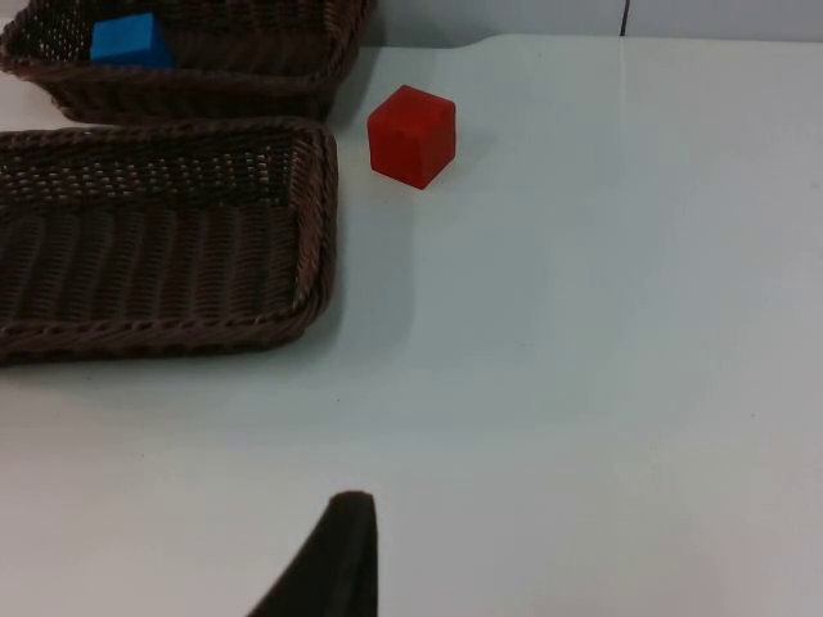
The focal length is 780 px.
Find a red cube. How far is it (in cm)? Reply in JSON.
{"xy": [412, 135], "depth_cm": 55.8}
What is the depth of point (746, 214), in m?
0.558
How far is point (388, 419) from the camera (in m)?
0.460
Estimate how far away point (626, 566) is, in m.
0.396
